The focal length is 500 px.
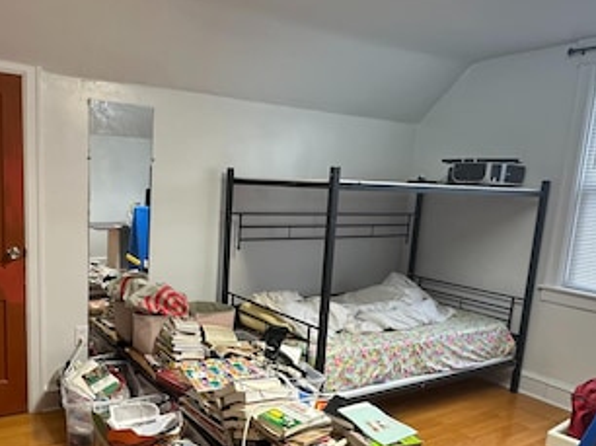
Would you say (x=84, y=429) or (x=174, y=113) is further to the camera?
(x=174, y=113)

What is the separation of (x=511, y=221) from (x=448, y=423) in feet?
5.04

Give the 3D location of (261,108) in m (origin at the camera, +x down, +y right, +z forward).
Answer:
(-0.77, -0.29, 3.52)

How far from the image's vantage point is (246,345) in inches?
103

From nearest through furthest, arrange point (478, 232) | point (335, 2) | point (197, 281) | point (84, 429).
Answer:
1. point (84, 429)
2. point (335, 2)
3. point (197, 281)
4. point (478, 232)

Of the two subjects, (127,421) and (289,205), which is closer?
(127,421)

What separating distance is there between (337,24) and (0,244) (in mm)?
2259

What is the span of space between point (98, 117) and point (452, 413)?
284cm

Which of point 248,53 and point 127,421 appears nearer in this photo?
point 127,421

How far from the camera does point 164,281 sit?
10.3 ft

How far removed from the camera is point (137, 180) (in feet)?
9.69

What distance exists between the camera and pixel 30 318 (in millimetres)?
2595

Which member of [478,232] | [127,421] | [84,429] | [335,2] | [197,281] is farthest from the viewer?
[478,232]

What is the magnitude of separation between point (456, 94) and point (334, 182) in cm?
194

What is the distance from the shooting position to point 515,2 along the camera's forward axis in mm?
2922

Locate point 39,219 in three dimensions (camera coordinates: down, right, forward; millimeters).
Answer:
(-21, -1459, 2591)

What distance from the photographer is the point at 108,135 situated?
111 inches

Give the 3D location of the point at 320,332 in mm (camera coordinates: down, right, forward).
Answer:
(606, 95, 2741)

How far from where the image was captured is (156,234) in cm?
308

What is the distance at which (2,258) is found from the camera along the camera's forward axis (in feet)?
8.16

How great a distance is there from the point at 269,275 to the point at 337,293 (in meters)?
0.68

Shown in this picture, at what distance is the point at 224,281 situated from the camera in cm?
338

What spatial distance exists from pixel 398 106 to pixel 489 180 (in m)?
0.95
